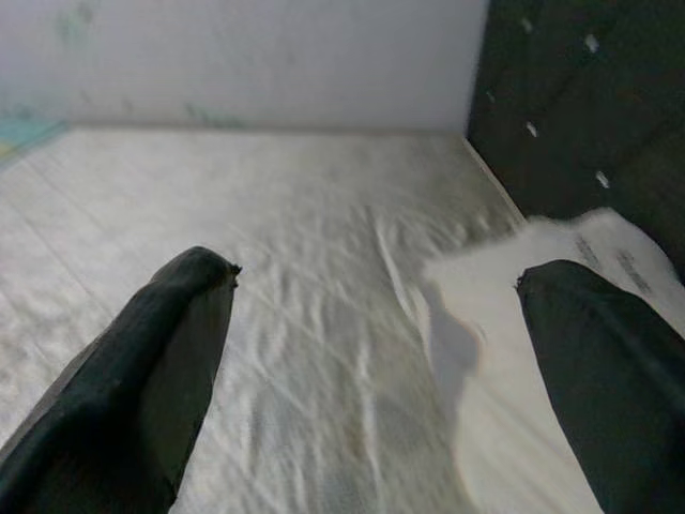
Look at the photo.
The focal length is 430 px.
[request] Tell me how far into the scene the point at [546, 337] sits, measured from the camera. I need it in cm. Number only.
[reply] 9.4
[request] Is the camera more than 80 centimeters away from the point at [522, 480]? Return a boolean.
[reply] False
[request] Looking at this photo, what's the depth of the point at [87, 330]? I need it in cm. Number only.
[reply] 63.5
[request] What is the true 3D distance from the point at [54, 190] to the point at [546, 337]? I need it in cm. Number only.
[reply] 111.8
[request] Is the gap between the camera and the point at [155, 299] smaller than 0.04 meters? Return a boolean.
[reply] False
